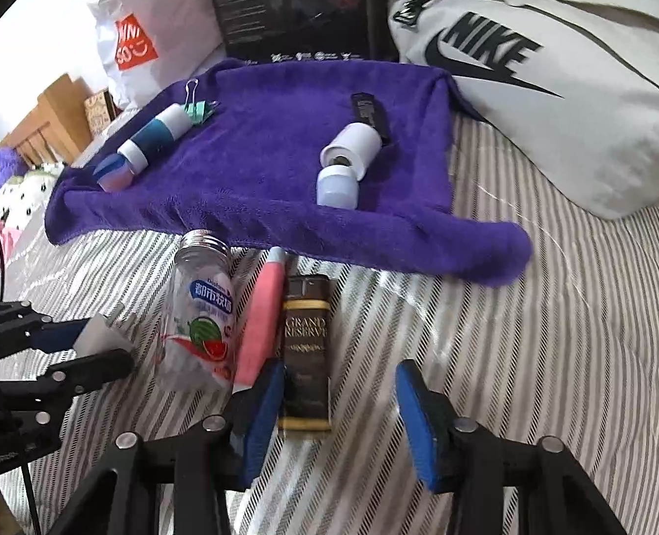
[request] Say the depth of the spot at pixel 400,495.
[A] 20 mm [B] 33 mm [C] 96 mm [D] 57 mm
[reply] C
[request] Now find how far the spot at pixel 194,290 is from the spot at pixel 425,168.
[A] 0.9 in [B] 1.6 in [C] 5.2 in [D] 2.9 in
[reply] C
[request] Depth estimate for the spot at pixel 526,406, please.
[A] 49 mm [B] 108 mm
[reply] B
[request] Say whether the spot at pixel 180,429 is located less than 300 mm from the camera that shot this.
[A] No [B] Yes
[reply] B
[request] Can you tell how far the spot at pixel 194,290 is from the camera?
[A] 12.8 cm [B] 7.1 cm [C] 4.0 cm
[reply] A
